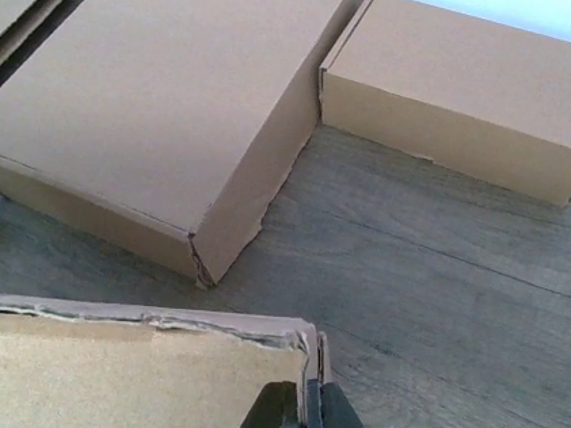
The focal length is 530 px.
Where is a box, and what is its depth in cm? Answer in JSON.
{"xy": [509, 107], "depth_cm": 33.1}
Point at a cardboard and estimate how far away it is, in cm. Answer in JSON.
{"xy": [153, 127], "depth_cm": 32.8}
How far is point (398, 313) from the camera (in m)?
0.322
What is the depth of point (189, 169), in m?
0.310
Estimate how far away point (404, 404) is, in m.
0.296
